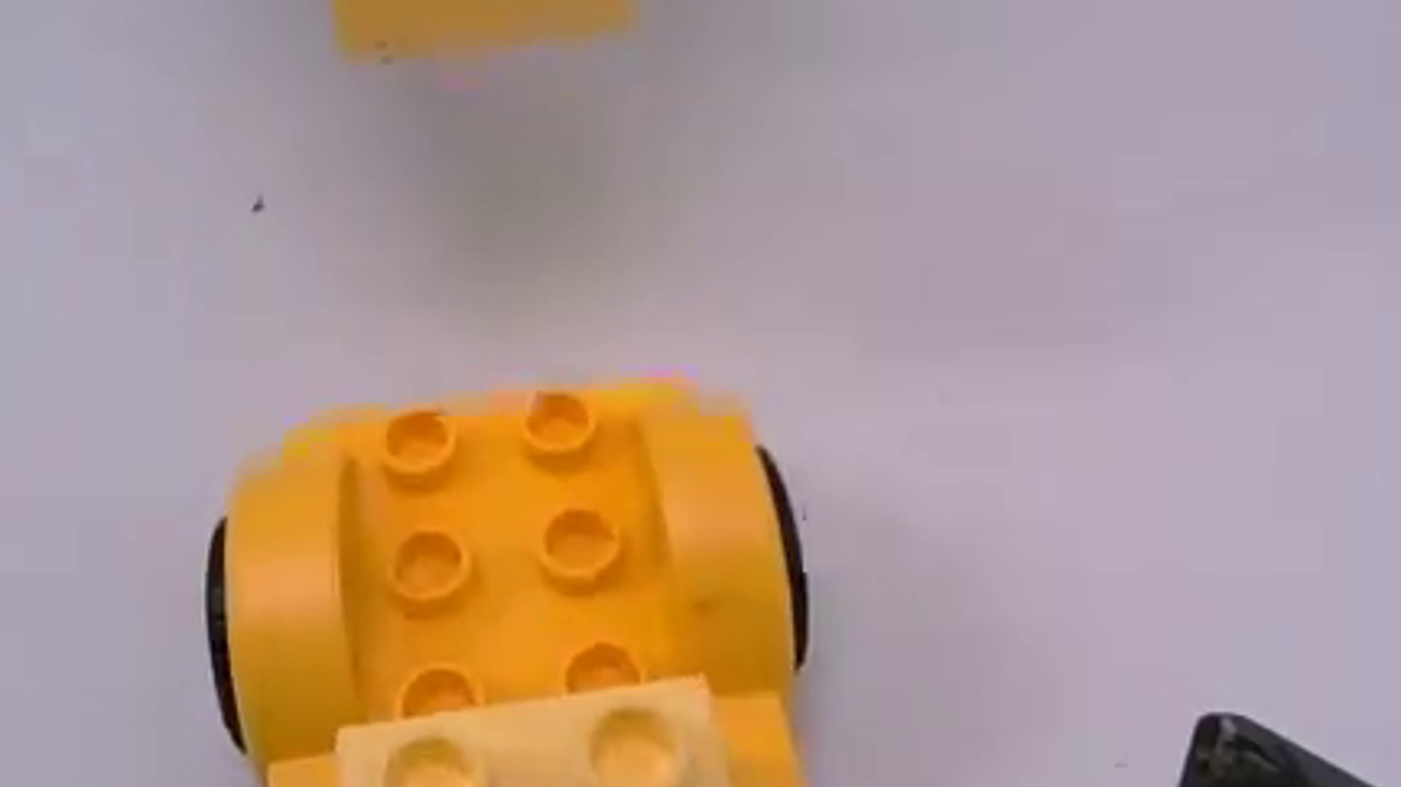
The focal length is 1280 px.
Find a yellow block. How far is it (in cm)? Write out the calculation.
Location: (502, 547)
Edge pixels: (229, 601), (776, 523)
Span in pixels = sqrt((776 - 229)**2 + (601 - 523)**2) = 553 px
Physical span ~ 5.4 cm
Distance from the camera = focal length * physical span / span in pixels = 1280 * 5.4 / 553 = 12.5 cm
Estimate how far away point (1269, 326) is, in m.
0.181
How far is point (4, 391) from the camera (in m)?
0.182
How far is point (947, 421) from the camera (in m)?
0.172
